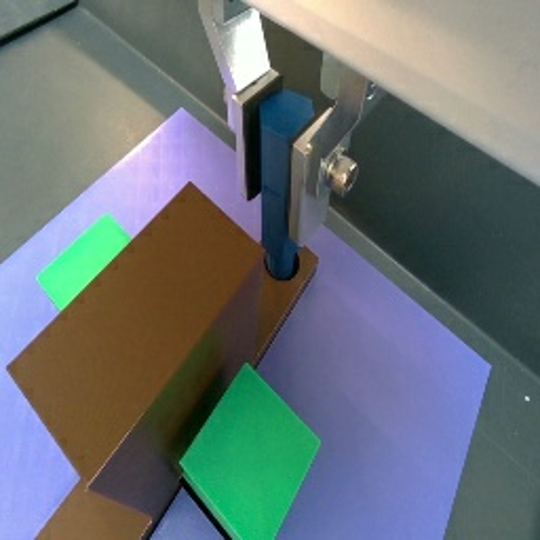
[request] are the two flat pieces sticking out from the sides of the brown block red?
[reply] no, they're green
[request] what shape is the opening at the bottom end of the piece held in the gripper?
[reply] it's a round hole.
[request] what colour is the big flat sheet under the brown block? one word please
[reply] purple
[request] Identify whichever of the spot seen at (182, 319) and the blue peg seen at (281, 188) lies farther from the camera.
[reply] The blue peg
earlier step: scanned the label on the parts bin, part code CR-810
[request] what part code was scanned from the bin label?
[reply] it was CR-810
